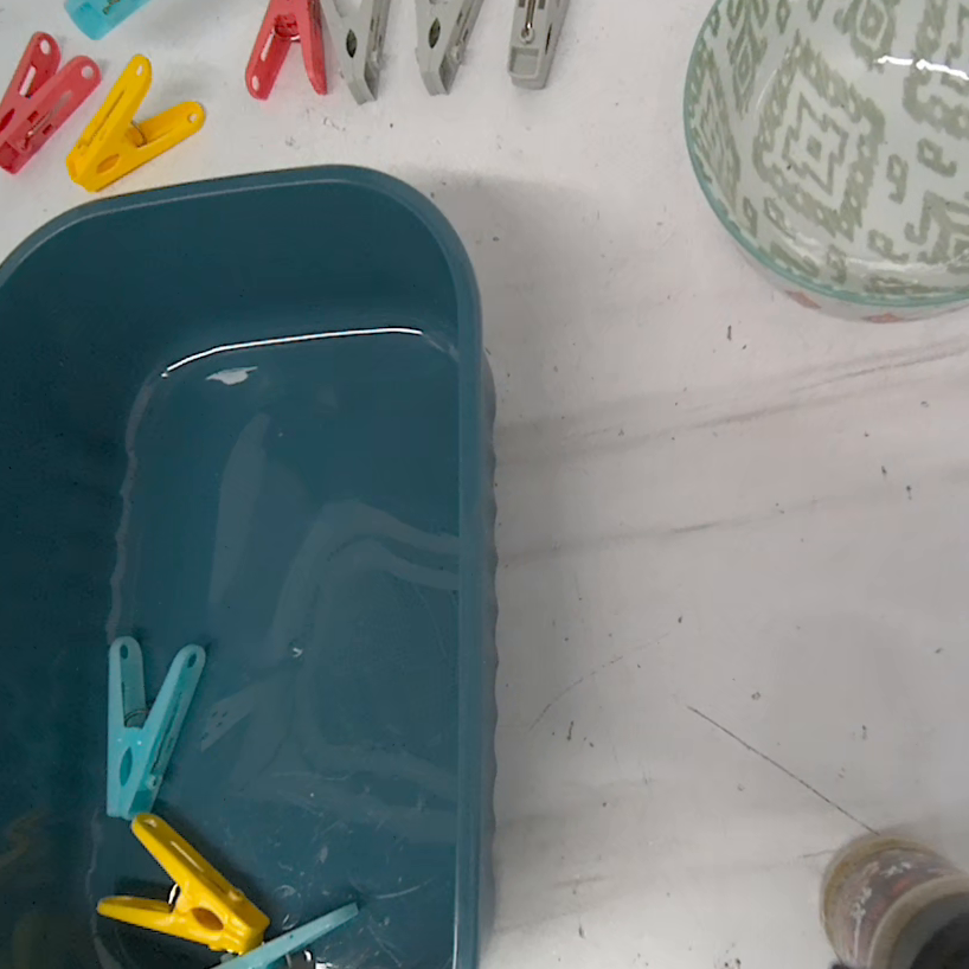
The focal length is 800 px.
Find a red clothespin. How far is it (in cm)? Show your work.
Position in the image: (50, 90)
Edge pixels: (3, 168), (62, 65)
Size in pixels = √((62 - 3)² + (168 - 65)²) = 119 px
Physical size ≈ 4.7 cm
Distance from the camera = focal length · physical size / size in pixels = 800 · 4.7 / 119 = 31.6 cm
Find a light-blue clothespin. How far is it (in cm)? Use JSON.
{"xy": [145, 726], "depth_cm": 26.7}
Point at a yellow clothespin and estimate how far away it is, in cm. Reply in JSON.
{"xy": [209, 913], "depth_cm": 25.5}
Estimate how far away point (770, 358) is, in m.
0.266
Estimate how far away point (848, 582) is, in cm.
24.8
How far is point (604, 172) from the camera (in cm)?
29.0
